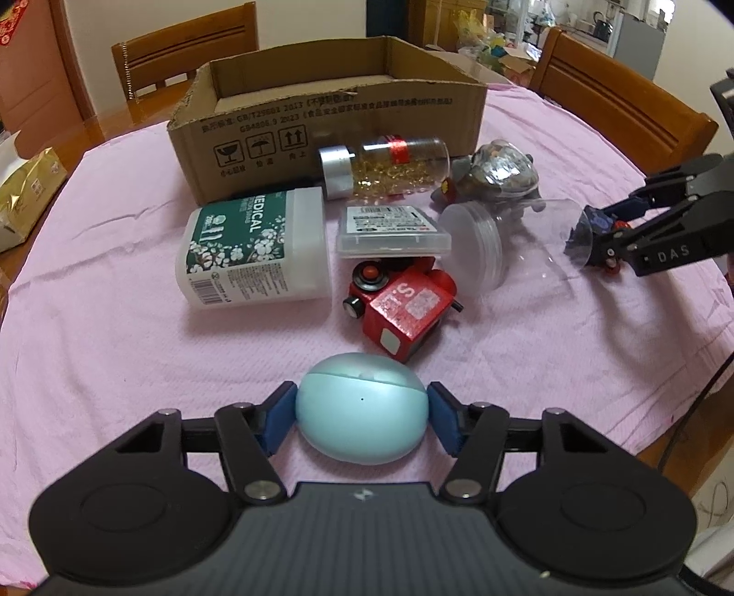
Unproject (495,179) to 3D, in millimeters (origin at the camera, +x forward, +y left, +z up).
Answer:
(158, -68, 67)

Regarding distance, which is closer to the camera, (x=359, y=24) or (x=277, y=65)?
(x=277, y=65)

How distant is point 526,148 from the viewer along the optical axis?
308mm

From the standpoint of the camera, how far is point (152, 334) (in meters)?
0.179

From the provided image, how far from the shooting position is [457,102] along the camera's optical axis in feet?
0.757

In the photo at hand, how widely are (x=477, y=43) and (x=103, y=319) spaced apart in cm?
394.4

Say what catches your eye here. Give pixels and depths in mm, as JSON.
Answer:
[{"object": "pale blue egg-shaped case", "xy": [362, 405], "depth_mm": 132}, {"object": "white bottle", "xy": [257, 247], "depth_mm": 161}, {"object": "pink cloth", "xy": [114, 344], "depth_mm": 174}, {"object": "cardboard box", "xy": [320, 123], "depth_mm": 219}, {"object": "red toy", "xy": [404, 302], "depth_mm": 161}]

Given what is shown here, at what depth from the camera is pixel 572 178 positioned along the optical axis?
0.914 feet

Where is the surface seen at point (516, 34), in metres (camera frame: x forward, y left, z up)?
(2.613, -1.723, 3.084)

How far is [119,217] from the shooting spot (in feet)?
0.804

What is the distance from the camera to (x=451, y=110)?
0.235 metres

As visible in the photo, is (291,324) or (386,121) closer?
(291,324)

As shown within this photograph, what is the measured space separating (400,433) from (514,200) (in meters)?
0.139

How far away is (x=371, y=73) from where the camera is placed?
39.8 cm

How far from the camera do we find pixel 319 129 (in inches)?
8.76

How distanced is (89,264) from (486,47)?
3.784 m

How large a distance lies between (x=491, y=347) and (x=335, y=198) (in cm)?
14.6
